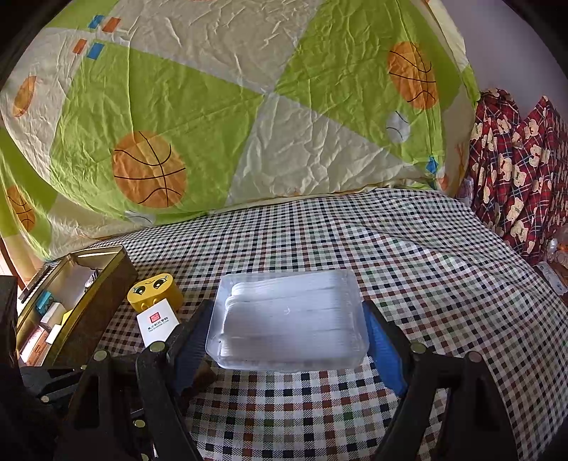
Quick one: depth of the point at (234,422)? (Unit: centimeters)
11.2
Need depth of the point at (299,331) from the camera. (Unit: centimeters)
9.8
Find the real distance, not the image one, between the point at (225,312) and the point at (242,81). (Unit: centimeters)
34.7
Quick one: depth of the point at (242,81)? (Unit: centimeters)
27.8
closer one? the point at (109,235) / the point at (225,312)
point at (225,312)
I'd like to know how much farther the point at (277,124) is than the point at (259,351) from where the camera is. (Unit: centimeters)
23.3
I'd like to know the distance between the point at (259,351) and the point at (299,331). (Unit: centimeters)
2.2
